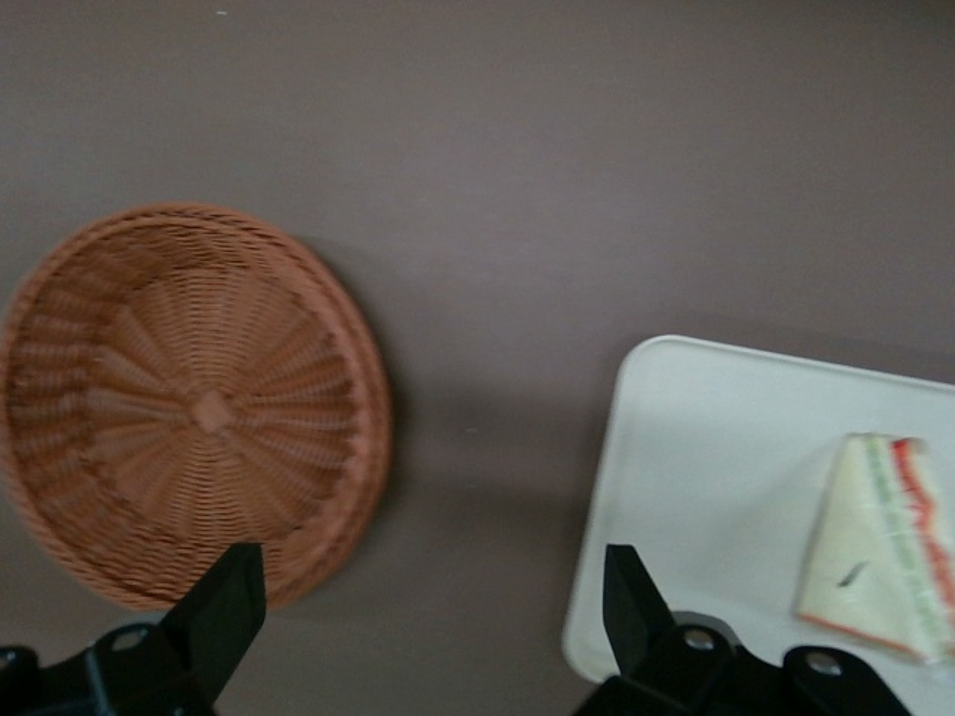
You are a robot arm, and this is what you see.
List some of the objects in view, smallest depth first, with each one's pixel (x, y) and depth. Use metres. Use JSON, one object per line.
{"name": "white tray", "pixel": [715, 463], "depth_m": 0.419}
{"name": "brown wicker basket", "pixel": [182, 384], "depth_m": 0.440}

